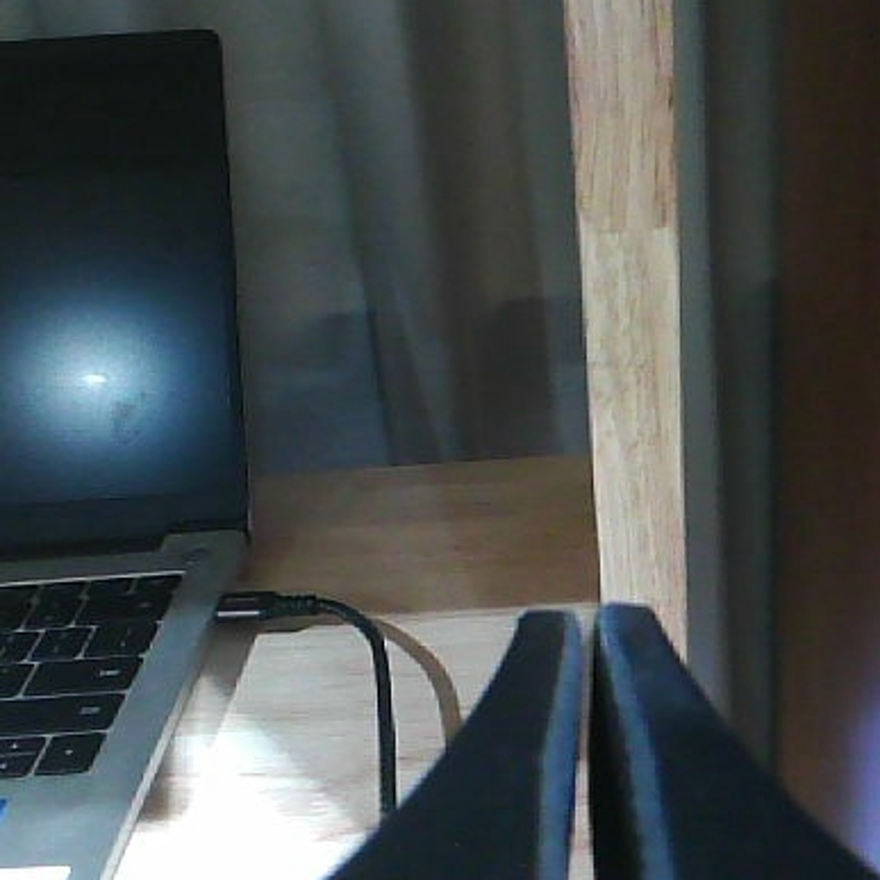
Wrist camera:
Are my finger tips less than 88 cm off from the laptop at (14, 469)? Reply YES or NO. YES.
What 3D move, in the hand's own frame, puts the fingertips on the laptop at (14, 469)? 23.4 cm left, then 12.5 cm down, then 34.0 cm forward.
